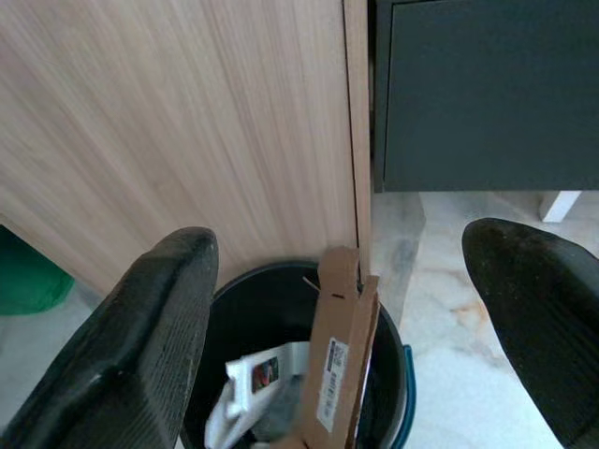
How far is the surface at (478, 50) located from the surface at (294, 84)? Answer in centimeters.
approx. 25.9 cm
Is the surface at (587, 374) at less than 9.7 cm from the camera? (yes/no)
yes
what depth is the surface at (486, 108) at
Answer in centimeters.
approx. 52.8 cm
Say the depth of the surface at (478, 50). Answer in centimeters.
approx. 45.7 cm
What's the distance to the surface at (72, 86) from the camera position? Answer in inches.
approx. 15.0 in
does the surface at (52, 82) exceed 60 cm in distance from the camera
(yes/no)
no
